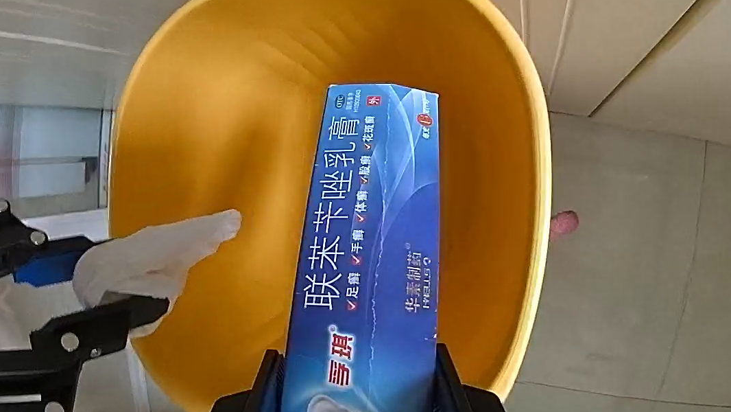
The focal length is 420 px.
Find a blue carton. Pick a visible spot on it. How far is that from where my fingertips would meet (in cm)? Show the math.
Where the fingertips would meet: at (363, 369), depth ≈ 12.9 cm
Blue carton: at (361, 281), depth ≈ 10.9 cm
Forward = object depth − fingertip depth = 10.9 − 12.9 = -2.0 cm
Right of the fingertips ≈ -0.1 cm
Down from the fingertips ≈ -2.9 cm
Straight-line distance = √(forward² + right² + down²) = √((-2.0)² + (-0.1)² + (-2.9)²) = 3.5 cm
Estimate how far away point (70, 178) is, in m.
0.770
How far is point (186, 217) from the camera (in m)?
0.236
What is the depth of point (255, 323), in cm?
26.6
